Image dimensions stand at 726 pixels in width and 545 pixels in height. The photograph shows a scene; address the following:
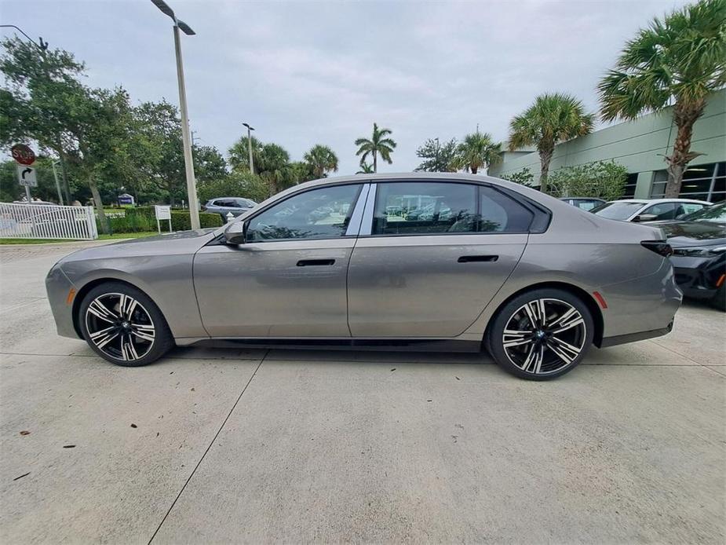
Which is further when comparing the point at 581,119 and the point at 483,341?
the point at 581,119

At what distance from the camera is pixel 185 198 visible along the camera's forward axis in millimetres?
32469

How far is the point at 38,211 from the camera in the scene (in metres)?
11.0

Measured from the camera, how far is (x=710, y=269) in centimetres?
380

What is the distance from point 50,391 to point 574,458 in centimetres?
363

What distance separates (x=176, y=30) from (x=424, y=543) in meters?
13.3

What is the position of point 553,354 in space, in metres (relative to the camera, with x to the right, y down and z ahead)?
(1.51, 0.65, 2.45)

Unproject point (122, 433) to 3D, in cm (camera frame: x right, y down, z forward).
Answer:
(-151, 101, 193)

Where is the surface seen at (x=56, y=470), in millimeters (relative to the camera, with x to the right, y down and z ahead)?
(-1651, 1069, 1662)

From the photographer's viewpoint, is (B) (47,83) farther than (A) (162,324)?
Yes

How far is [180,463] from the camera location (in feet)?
5.61

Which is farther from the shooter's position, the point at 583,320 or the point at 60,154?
the point at 60,154

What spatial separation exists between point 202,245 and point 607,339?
3300mm

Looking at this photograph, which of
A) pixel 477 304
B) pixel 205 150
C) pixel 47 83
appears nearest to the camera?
pixel 477 304

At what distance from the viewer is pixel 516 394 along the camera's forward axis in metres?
2.30

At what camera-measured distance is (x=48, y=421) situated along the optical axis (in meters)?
2.04

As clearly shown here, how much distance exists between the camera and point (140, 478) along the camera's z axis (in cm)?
162

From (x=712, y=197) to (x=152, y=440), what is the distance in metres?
16.2

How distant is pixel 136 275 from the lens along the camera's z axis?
2.50 meters

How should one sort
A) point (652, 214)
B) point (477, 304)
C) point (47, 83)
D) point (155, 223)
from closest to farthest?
point (477, 304) < point (652, 214) < point (47, 83) < point (155, 223)

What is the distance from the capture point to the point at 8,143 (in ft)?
37.1

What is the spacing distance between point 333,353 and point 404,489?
4.78 ft

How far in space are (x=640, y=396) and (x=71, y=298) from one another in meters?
4.60
